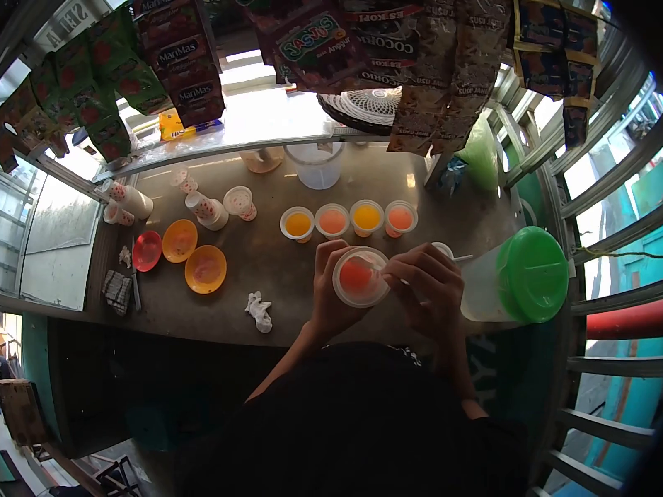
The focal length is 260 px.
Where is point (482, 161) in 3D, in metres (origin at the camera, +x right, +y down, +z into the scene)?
(0.374, -0.211, 0.518)

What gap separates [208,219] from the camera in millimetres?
567

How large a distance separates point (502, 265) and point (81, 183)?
101.0 cm

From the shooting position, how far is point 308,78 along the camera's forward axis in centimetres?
21.8

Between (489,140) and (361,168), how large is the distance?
35.3 cm

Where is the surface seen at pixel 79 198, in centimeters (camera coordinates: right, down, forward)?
(-92.9, -20.3, 58.0)

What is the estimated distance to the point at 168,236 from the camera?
60.5 centimetres

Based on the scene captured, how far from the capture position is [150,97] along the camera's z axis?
0.235 m

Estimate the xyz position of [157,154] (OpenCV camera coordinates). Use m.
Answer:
(-0.409, -0.232, 0.478)

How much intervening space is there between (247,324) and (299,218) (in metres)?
0.272

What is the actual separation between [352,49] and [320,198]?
467mm

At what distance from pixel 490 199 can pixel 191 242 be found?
0.855 m

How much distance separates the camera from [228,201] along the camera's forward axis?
22.28 inches

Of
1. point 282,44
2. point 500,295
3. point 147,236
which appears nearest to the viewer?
point 282,44

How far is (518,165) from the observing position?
0.542m

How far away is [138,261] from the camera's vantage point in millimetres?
592

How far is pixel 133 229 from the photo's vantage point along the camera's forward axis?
64.3 cm

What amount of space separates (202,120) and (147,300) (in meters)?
0.535

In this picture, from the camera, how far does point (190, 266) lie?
1.904 feet

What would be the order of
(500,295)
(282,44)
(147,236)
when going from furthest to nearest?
1. (147,236)
2. (500,295)
3. (282,44)

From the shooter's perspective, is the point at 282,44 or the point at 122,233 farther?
the point at 122,233
